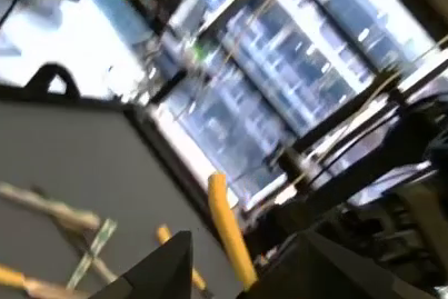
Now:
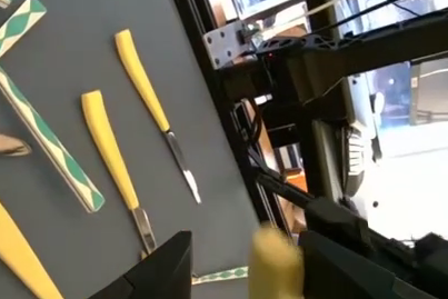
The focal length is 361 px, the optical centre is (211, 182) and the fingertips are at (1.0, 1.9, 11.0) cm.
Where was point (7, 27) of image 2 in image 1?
[99, 237]
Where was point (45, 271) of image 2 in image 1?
out of view
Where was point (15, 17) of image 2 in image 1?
[102, 231]
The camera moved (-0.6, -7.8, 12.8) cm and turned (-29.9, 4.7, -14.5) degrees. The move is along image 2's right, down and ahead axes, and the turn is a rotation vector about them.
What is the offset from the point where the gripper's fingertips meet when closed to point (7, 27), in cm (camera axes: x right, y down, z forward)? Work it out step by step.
In image 1: (99, 237)
Lens distortion: small
Without the rotation = (99, 237) rotated by (29.9, -4.7, 14.5) degrees = (69, 3)
Shift in x = 69 - 7 = 62 px
Pixels from centre = 69 - 211 = -142 px
Depth = (focal length · move right - pixels from centre · move ahead) / shift = (361 · (-0.6) - (-142) · 12.8) / 62 = (-216.6 - (-1817.6)) / 62 = 1601 / 62 = 25.8 cm
Right of the camera ≈ -14.8 cm
Down from the camera ≈ -11.3 cm
Offset = (right, down, depth) - fingertips = (-14.8, -11.3, 25.8) - (1.0, 1.9, 11.0) = (-15.8, -13.2, 14.8) cm
Would closing now pinch that exact spot? no
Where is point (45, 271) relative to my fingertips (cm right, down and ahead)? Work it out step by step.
In image 1: out of view, so can't triangulate
Depth ≈ 24.5 cm
Right of the camera = (x - centre x) · depth / focal length = (45 - 211) · 24.5 / 361 = -11.3 cm
Down from the camera = (y - centre y) · depth / focal length = (271 - 182) · 24.5 / 361 = 6.0 cm
Offset = (right, down, depth) - fingertips = (-11.3, 6.0, 24.5) - (1.0, 1.9, 11.0) = (-12.3, 4.1, 13.5) cm
Would closing now pinch that exact spot? no
